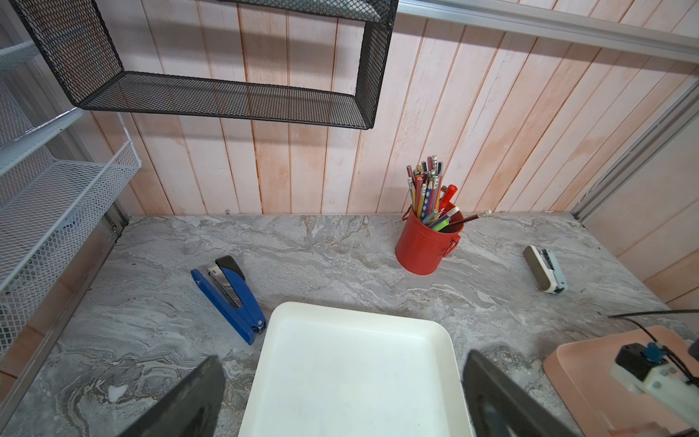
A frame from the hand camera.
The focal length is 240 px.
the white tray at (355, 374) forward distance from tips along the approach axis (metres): 0.155
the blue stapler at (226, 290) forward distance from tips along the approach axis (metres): 0.239
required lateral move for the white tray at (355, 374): right
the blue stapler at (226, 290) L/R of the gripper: left
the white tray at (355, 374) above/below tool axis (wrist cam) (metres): down 0.244
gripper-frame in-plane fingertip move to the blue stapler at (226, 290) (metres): left 0.184, down 0.175
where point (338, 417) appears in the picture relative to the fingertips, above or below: below
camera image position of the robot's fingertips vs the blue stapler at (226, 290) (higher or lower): lower
